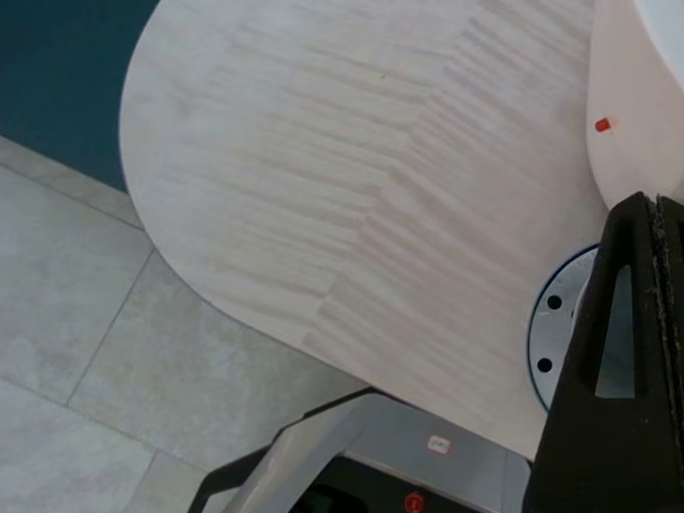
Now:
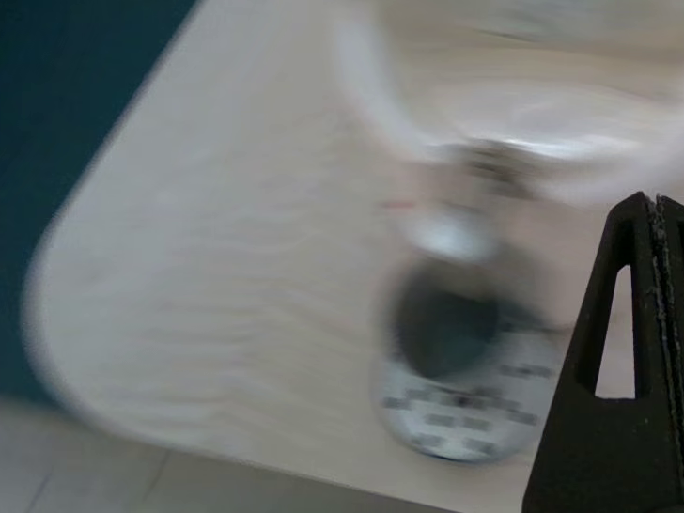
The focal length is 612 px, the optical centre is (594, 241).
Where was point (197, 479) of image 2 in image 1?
hidden
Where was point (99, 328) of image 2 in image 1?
[189, 174]
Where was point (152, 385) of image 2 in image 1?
[248, 260]
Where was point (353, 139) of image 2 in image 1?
out of view
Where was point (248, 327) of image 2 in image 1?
[362, 210]
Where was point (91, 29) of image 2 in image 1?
out of view
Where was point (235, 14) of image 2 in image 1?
out of view
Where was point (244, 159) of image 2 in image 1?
out of view
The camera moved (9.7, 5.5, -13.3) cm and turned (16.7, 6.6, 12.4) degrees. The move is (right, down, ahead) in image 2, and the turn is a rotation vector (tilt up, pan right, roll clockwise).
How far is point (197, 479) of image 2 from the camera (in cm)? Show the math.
Same point in image 1: hidden, so can't triangulate
Depth ≈ 110.6 cm
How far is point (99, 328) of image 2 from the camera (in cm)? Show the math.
Same point in image 1: (189, 174)
Lens distortion: small
Corrected for the turn = (189, 174) rotated by (-16.7, -6.6, -12.4) degrees = (77, 464)
Shift in y = 464 − 328 = 136 px
Pixels from centre = 464 − 241 = 223 px
Depth = (focal length × move down − pixels from centre × move ahead) / shift = (612 × 5.5 − 223 × (-13.3)) / 136 = (3366 − (-2965.9)) / 136 = 6331.9 / 136 = 46.6 cm
